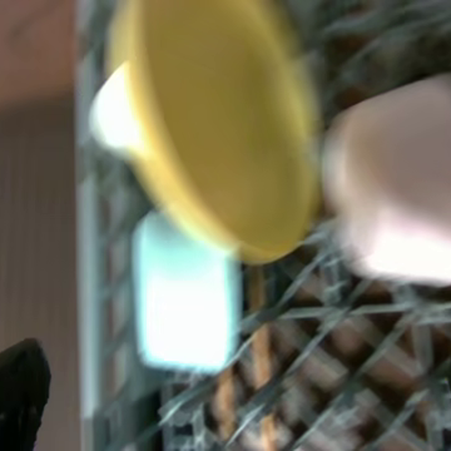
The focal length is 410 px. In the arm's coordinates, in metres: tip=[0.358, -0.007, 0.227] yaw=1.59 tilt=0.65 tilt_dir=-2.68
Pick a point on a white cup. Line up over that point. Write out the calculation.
White cup: pixel (110, 113)
Spot straight below the gripper: (333, 314)
Offset right in the image ≈ -0.136 m
Offset up in the image ≈ 0.136 m
Image right, in the arm's axes = (cos(yaw), sin(yaw)) = (cos(1.59), sin(1.59)) = (-0.019, 1.000)
Image up, in the arm's axes = (-sin(yaw), cos(yaw)) = (-1.000, -0.019)
Move = offset right · image right + offset up · image up = -0.136 · (-0.019, 1.000) + 0.136 · (-1.000, -0.019) = (-0.133, -0.139) m
New position = tip + move = (0.358, -0.007) + (-0.133, -0.139) = (0.225, -0.146) m
Distance to move = √((-0.133)² + (-0.139)²) = 0.192 m
Lined up before the move (within 0.02 m)? 0.192 ≥ 0.02, so no
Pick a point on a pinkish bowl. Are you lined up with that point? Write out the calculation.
Pinkish bowl: pixel (414, 176)
Spot straight below the gripper: (333, 314)
Offset right in the image ≈ 0.049 m
Offset up in the image ≈ 0.071 m
Image right, in the arm's axes = (cos(yaw), sin(yaw)) = (cos(1.59), sin(1.59)) = (-0.019, 1.000)
Image up, in the arm's axes = (-sin(yaw), cos(yaw)) = (-1.000, -0.019)
Move = offset right · image right + offset up · image up = 0.049 · (-0.019, 1.000) + 0.071 · (-1.000, -0.019) = (-0.072, 0.048) m
New position = tip + move = (0.358, -0.007) + (-0.072, 0.048) = (0.286, 0.041) m
Distance to move = √((-0.072)² + 0.048²) = 0.087 m
Lined up (within 0.02 m)? 0.087 ≥ 0.02, so no
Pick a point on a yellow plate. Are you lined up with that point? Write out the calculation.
Yellow plate: pixel (207, 113)
Spot straight below the gripper: (333, 314)
Offset right in the image ≈ -0.049 m
Offset up in the image ≈ 0.108 m
Image right, in the arm's axes = (cos(yaw), sin(yaw)) = (cos(1.59), sin(1.59)) = (-0.019, 1.000)
Image up, in the arm's axes = (-sin(yaw), cos(yaw)) = (-1.000, -0.019)
Move = offset right · image right + offset up · image up = -0.049 · (-0.019, 1.000) + 0.108 · (-1.000, -0.019) = (-0.107, -0.051) m
New position = tip + move = (0.358, -0.007) + (-0.107, -0.051) = (0.251, -0.058) m
Distance to move = √((-0.107)² + (-0.051)²) = 0.119 m
Lined up (within 0.02 m)? 0.119 ≥ 0.02, so no
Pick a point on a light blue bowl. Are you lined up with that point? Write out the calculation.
Light blue bowl: pixel (182, 307)
Spot straight below the gripper: (333, 314)
Offset right in the image ≈ -0.076 m
Offset up in the image ≈ 0.007 m
Image right, in the arm's axes = (cos(yaw), sin(yaw)) = (cos(1.59), sin(1.59)) = (-0.019, 1.000)
Image up, in the arm's axes = (-sin(yaw), cos(yaw)) = (-1.000, -0.019)
Move = offset right · image right + offset up · image up = -0.076 · (-0.019, 1.000) + 0.007 · (-1.000, -0.019) = (-0.006, -0.076) m
New position = tip + move = (0.358, -0.007) + (-0.006, -0.076) = (0.352, -0.083) m
Distance to move = √((-0.006)² + (-0.076)²) = 0.076 m
Lined up (within 0.02 m)? 0.076 ≥ 0.02, so no
